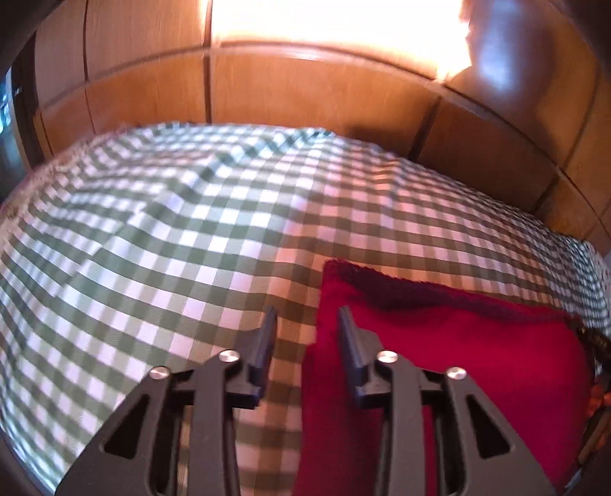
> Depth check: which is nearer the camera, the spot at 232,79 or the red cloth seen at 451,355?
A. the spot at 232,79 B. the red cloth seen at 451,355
B
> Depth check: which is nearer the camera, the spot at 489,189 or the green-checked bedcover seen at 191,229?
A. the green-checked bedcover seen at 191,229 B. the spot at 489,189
A
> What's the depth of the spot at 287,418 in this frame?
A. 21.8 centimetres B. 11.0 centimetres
B
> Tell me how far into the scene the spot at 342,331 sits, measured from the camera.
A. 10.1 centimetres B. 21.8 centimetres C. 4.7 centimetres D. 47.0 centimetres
A
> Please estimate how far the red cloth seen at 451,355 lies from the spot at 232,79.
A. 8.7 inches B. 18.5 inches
B
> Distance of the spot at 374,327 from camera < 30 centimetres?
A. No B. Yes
B
